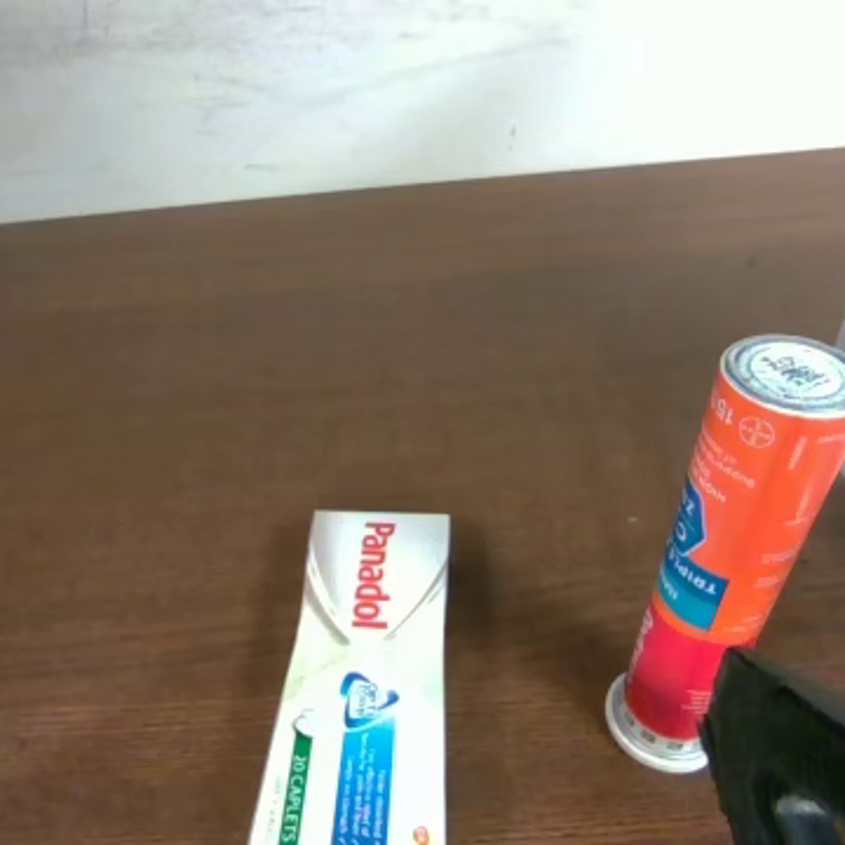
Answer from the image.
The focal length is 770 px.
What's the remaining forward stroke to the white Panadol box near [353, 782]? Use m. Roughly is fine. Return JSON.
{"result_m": 0.07}

